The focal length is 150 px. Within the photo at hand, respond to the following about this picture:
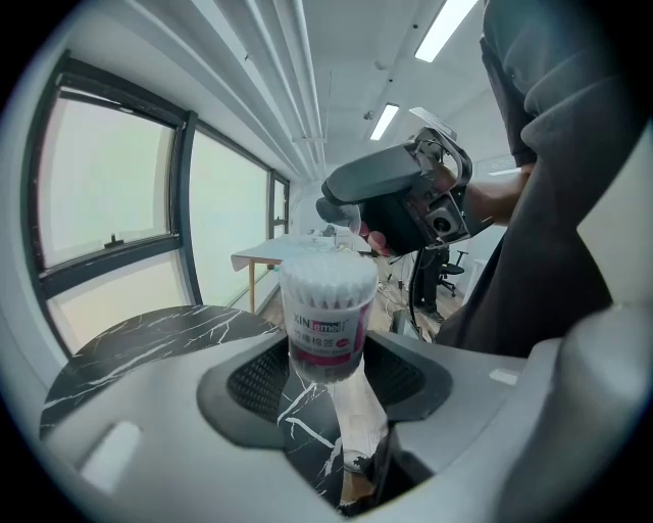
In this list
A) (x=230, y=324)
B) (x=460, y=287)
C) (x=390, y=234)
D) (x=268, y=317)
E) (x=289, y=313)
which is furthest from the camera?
(x=460, y=287)

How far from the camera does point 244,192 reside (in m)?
1.677

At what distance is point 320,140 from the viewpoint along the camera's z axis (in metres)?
1.617

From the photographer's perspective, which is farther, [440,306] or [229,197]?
[440,306]

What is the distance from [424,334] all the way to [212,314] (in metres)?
1.789

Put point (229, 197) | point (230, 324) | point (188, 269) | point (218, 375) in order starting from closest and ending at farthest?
1. point (218, 375)
2. point (230, 324)
3. point (188, 269)
4. point (229, 197)

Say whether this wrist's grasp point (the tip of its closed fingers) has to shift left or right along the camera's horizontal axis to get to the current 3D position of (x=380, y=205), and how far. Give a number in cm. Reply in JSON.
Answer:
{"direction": "right", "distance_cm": 4.4}

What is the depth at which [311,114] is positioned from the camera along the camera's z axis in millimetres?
1125

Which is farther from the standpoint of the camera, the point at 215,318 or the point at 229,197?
the point at 229,197

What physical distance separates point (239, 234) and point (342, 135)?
380.5cm

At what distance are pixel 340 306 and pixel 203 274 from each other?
1495 millimetres

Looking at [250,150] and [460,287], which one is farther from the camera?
[460,287]

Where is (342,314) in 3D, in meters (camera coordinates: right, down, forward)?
(0.008, 0.029, 0.073)

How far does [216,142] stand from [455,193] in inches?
69.01

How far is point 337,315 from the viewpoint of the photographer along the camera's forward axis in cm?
7.3

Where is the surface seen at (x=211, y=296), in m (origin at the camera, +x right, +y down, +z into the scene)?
(-1.066, 0.380, 1.212)

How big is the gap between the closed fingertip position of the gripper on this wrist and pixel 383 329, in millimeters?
1618

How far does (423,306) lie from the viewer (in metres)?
1.836

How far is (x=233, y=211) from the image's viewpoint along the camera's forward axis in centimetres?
150.3

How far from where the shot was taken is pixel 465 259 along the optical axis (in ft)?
7.007

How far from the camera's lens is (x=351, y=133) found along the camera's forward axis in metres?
3.345

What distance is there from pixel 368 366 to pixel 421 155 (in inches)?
6.73

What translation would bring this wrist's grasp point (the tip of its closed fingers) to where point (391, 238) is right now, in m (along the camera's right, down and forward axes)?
(0.057, -0.071, 0.038)

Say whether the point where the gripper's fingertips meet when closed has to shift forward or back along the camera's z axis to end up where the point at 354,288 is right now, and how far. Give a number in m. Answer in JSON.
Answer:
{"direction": "back", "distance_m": 0.039}

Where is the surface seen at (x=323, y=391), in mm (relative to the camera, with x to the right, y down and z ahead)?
(-5, 294, 269)

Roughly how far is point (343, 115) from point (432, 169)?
383.7 centimetres

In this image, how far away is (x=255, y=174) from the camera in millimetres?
1877
